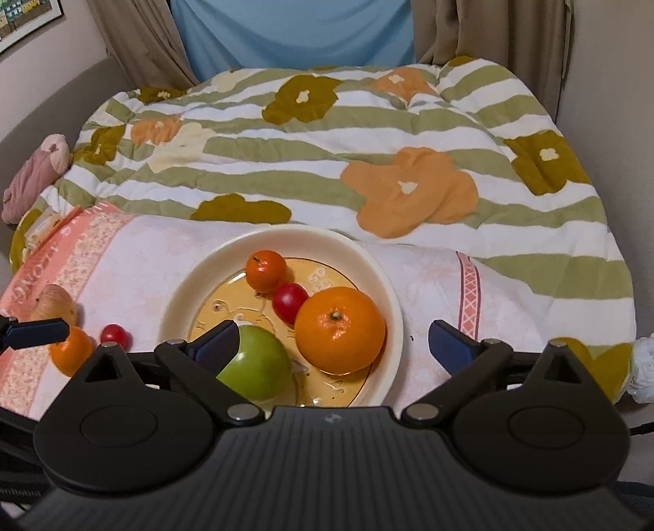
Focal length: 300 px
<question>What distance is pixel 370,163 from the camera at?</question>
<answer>Approximately 66.6 cm.</answer>
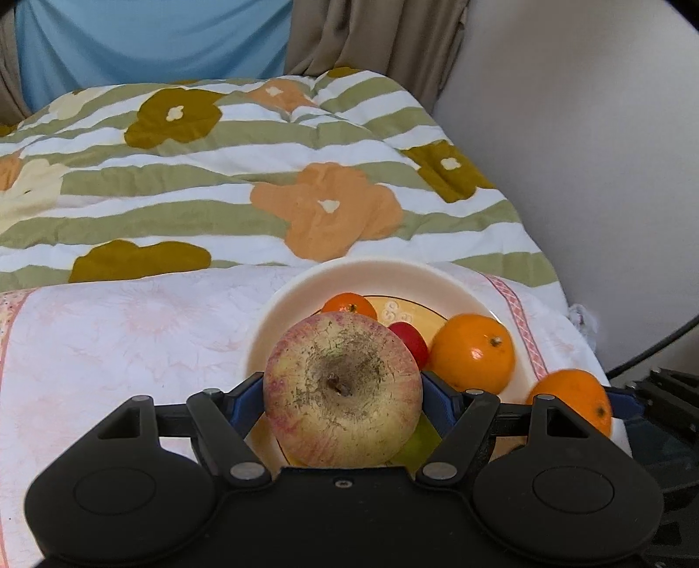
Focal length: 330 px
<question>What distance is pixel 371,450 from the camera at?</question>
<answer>Approximately 11.5 cm.</answer>
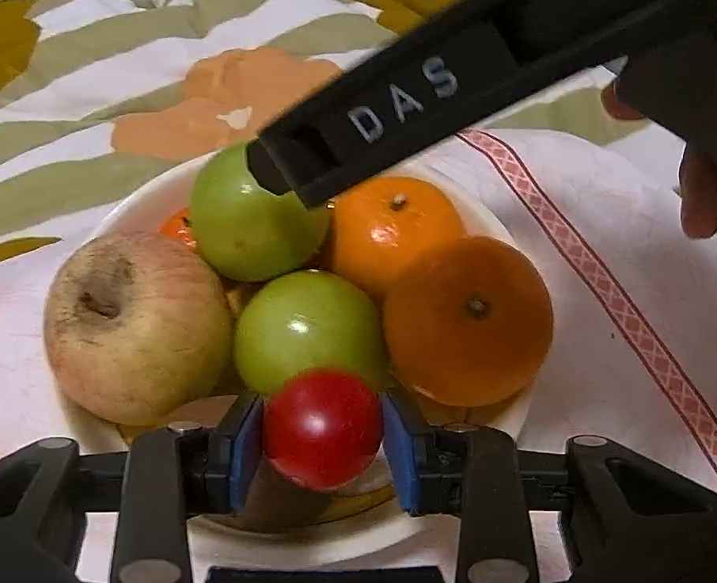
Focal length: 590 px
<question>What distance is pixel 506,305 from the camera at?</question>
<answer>Approximately 18.6 cm.</answer>
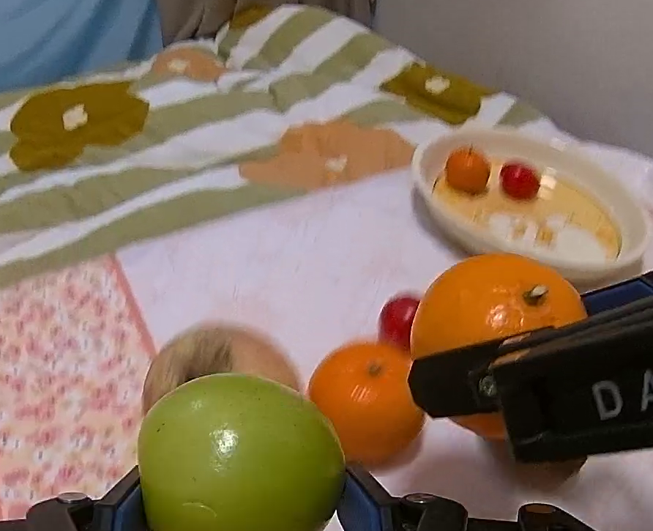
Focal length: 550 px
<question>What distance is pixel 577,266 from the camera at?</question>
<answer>Approximately 33.8 cm.</answer>
